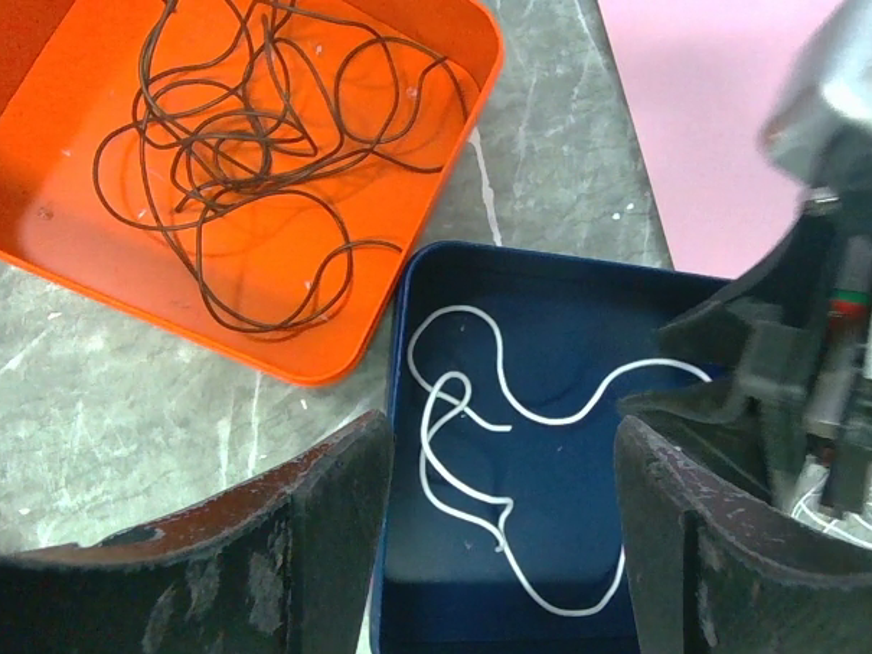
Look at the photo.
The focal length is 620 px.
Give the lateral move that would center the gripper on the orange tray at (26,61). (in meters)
Measured sideways from the fingers, the position of the orange tray at (26,61) is 0.213 meters left.
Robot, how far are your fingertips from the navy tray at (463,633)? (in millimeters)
The gap between the jaw tips and the navy tray at (463,633) is about 197 millimeters.
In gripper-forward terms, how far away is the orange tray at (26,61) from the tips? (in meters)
Along where the gripper points, the separation between its tips and the orange tray at (26,61) is 0.182 meters.
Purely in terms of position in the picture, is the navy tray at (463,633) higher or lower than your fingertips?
The navy tray at (463,633) is lower in the picture.
